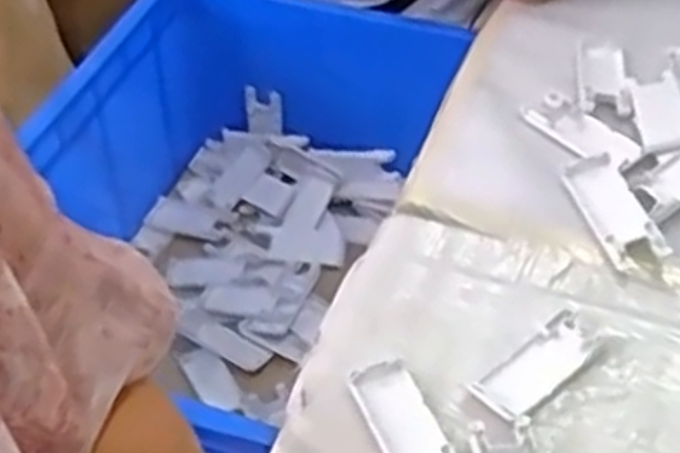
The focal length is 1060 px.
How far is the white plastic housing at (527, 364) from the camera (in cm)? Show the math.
Edge pixels: (487, 407), (583, 330)
True span ≈ 8.0 cm
Span in the image = √((583 - 487)² + (407 - 330)²) = 123 px
Distance from the camera = focal length × true span / span in the image = 1060 × 8.0 / 123 = 68.9 cm
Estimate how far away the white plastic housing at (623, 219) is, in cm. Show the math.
Edge pixels: (581, 158), (654, 268)
True span ≈ 9.7 cm
Span in the image = √((654 - 581)² + (268 - 158)²) = 132 px
Distance from the camera = focal length × true span / span in the image = 1060 × 9.7 / 132 = 77.9 cm
